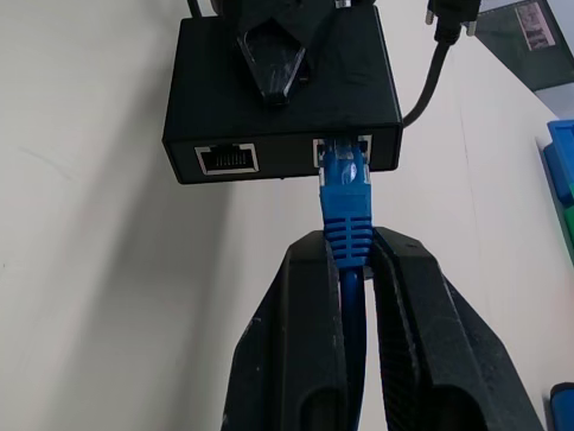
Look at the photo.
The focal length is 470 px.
Between the spot at pixel (326, 302) and the spot at pixel (259, 162), the more distant from the lens is the spot at pixel (259, 162).
The spot at pixel (211, 247) sits 8.4 inches from the camera.
The z-distance from the camera to the spot at pixel (104, 88) is 8.5 inches.
Of the spot at pixel (172, 359) and the spot at pixel (230, 127), the one sitting further away is the spot at pixel (172, 359).
The camera is separated from the spot at pixel (13, 357) by 5.9 inches.
